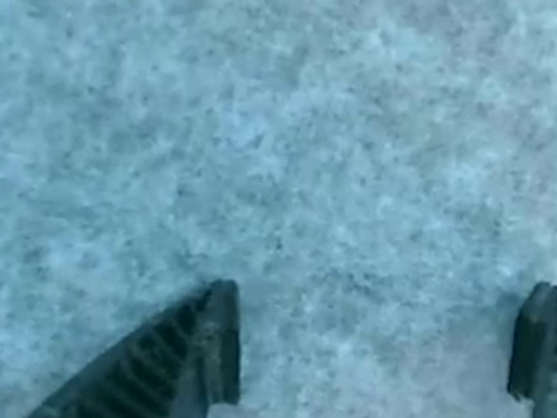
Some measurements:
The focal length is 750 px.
From where this photo was taken, how far away is pixel column 246, row 379? (in m)
The depth is 0.121 metres.
please estimate depth for pixel column 261, row 251
(in m)
Close to 0.118 metres.
How far does pixel column 484, row 335 lie from the point of view of this shot? (in m)
0.122 metres or so.
Is pixel column 50, row 73 nearer than 0.3 metres to the camera or not?
yes
